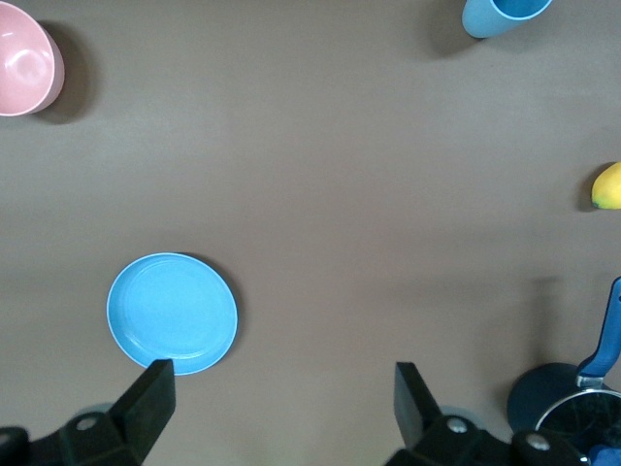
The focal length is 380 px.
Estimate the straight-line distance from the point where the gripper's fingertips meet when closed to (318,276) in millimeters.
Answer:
414

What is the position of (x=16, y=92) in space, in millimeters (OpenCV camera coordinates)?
(-411, -197, 516)

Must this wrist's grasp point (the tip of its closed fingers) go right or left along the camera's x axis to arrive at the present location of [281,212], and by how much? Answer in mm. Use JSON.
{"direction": "left", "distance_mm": 35}

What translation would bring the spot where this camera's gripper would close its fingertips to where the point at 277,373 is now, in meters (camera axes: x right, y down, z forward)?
(-0.046, 0.166, 0.447)

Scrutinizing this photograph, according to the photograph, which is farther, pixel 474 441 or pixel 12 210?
pixel 12 210

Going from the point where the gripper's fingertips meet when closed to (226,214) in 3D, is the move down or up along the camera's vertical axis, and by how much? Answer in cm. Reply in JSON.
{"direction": "up", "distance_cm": 9.0}

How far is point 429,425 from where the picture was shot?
11.0 centimetres

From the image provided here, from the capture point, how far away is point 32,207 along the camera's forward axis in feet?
1.831

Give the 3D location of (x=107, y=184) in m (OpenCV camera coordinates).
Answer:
(-0.304, -0.073, 0.551)

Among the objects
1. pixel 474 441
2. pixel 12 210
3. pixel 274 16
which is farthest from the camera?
pixel 12 210

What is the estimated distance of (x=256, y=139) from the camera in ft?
1.764

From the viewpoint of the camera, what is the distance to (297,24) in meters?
0.508

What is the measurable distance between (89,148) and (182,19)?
22.5cm

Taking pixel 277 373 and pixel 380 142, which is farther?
pixel 277 373

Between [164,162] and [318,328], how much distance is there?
34.3 centimetres

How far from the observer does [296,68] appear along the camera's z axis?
1.702 feet

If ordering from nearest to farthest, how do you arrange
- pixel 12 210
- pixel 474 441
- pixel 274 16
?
pixel 474 441 < pixel 274 16 < pixel 12 210

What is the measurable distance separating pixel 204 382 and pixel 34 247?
1.105 feet

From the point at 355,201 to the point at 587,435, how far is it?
0.465 meters

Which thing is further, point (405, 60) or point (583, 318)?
point (583, 318)

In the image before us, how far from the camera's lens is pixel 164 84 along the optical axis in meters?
0.523

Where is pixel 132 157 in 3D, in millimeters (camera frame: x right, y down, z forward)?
(-263, -112, 543)

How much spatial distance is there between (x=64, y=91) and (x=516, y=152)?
0.652 m

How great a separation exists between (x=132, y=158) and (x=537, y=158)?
0.589 m

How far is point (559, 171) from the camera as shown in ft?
1.788

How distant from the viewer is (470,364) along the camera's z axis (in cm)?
60.7

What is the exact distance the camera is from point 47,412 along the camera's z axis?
627mm
